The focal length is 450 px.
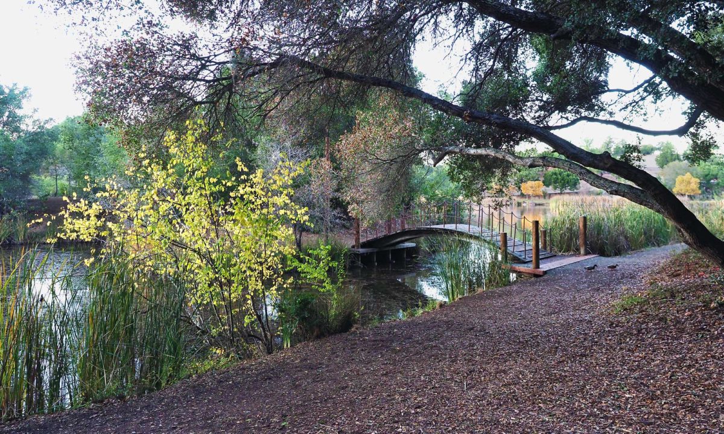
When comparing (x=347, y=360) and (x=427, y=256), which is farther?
(x=427, y=256)

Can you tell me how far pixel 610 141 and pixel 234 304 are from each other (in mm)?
46111

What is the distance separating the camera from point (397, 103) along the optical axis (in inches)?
304

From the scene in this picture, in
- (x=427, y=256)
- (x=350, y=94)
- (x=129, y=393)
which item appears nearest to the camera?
(x=129, y=393)

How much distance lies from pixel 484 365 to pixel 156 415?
107 inches

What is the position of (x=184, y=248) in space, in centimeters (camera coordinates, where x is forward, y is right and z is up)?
(506, -199, -35)

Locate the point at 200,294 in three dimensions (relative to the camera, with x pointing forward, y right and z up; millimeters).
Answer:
(5449, -1960, -938)

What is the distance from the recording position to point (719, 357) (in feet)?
10.9

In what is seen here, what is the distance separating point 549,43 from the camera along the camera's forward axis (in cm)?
689

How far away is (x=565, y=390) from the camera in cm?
312

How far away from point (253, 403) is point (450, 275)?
5786mm

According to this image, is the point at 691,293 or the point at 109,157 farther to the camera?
the point at 109,157

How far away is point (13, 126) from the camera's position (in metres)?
23.4

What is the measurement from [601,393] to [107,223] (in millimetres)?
4798

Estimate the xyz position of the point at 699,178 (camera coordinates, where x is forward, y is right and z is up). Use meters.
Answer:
(34.47, 25.84, 2.98)

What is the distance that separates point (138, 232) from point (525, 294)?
5858mm

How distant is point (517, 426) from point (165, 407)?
2.84 meters

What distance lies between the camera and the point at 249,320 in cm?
564

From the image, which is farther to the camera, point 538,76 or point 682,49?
point 538,76

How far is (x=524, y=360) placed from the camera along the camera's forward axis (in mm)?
3916

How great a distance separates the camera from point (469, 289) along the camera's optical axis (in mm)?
8852

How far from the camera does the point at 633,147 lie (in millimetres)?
7082

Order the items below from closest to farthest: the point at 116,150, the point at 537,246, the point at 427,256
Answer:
the point at 537,246, the point at 427,256, the point at 116,150
